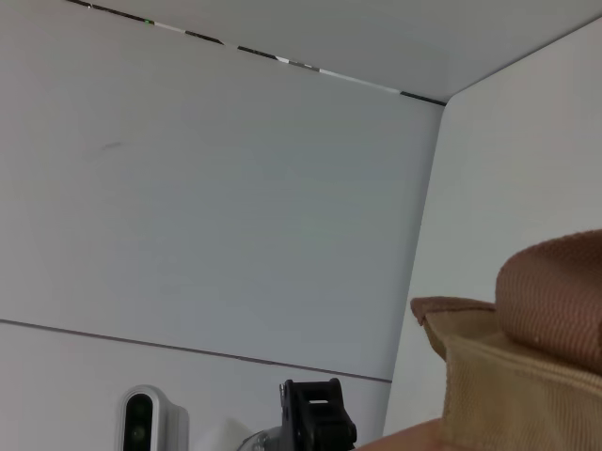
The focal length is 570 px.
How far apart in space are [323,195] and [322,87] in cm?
15.1

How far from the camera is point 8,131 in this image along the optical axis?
702 mm

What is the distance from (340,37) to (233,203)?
0.25 metres

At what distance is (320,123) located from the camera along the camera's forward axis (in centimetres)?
79.3

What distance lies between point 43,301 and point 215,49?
0.39m

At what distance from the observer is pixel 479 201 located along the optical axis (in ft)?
2.17

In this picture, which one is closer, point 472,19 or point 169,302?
point 472,19

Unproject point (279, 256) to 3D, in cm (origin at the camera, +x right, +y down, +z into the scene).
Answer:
(-3.8, 4.0, 77.4)

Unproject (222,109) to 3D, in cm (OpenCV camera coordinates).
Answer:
(-11.4, -15.7, 76.3)

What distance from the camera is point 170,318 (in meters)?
0.74

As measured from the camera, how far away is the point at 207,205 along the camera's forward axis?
29.68 inches

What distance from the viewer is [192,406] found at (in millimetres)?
740

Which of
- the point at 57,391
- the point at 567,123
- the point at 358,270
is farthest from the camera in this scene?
the point at 358,270

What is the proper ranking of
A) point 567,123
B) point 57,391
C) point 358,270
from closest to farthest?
point 567,123
point 57,391
point 358,270

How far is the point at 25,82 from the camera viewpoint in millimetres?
709

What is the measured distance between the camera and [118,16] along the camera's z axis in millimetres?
737

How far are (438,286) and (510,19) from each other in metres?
0.32

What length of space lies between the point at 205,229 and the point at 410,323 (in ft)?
0.99

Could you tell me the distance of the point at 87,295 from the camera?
0.72 meters

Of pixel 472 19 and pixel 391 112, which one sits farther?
pixel 391 112

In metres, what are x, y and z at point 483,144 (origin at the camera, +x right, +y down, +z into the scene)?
(0.210, -0.099, 0.682)

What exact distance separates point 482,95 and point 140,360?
0.54 meters

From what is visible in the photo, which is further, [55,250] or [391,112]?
[391,112]
